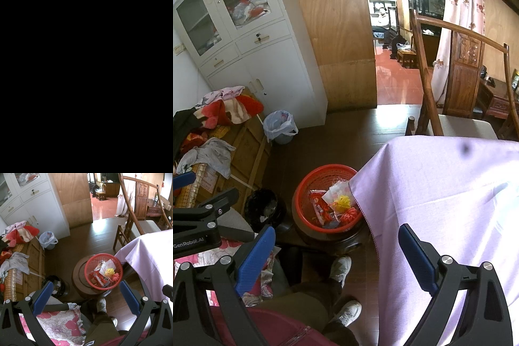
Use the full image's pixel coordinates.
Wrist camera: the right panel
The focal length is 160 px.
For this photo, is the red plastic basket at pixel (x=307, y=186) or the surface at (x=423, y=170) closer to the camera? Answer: surface at (x=423, y=170)
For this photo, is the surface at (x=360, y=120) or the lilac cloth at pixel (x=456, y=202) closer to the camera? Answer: lilac cloth at pixel (x=456, y=202)
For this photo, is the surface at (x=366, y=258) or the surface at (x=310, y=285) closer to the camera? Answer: surface at (x=310, y=285)
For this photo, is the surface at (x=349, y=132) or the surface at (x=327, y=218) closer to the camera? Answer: surface at (x=327, y=218)
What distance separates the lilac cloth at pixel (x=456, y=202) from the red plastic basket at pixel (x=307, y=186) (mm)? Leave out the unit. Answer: 432
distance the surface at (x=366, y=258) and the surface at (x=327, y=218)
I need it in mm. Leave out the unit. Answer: 592
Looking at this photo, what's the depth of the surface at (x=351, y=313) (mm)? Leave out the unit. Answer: 648
